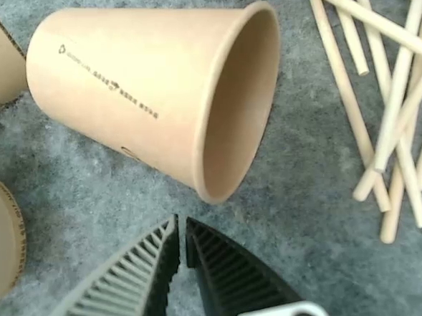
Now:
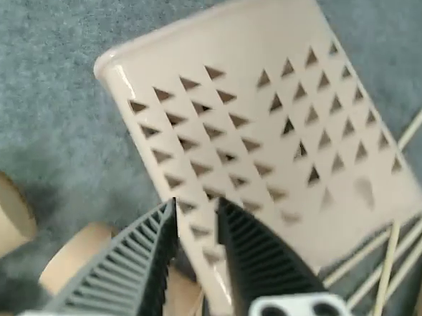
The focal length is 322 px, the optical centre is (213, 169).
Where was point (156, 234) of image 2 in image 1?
on the gripper
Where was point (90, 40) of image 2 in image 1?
out of view
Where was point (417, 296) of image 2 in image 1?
out of view
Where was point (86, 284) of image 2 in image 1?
on the gripper
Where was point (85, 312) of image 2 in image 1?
on the gripper
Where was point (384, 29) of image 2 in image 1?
out of view
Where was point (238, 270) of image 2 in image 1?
on the gripper
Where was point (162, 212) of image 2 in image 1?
on the gripper
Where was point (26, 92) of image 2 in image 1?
out of view
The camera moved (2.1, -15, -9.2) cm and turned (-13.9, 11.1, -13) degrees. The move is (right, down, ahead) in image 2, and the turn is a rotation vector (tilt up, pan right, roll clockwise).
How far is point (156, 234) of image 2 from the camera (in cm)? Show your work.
Match in image 1: it moves with the camera, so can't triangulate
Estimated depth ≈ 10.7 cm
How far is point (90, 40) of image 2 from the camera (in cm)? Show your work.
Match in image 1: out of view, so can't triangulate
Estimated depth ≈ 24.6 cm
